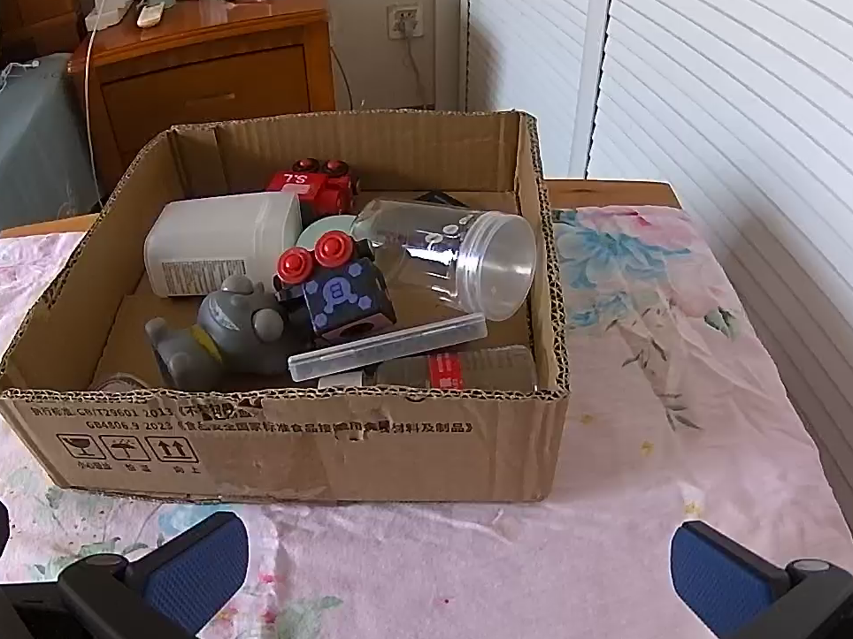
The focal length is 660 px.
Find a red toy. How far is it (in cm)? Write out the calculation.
Position in the image: (317, 185)
Opposite edges: (267, 185), (357, 188)
Span in pixels = sqrt((357 - 267)^2 + (188 - 185)^2) = 90 px
True span ≈ 5.8 cm
Depth = focal length * true span / span in pixels = 660 * 5.8 / 90 = 42.5 cm
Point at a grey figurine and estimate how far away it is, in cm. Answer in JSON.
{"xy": [228, 330], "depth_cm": 29.5}
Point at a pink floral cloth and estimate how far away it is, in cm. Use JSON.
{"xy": [662, 401], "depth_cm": 33.2}
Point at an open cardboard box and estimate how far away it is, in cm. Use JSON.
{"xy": [308, 445], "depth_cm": 25.6}
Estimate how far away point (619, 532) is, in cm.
28.2
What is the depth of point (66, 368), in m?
0.298
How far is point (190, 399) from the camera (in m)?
0.238
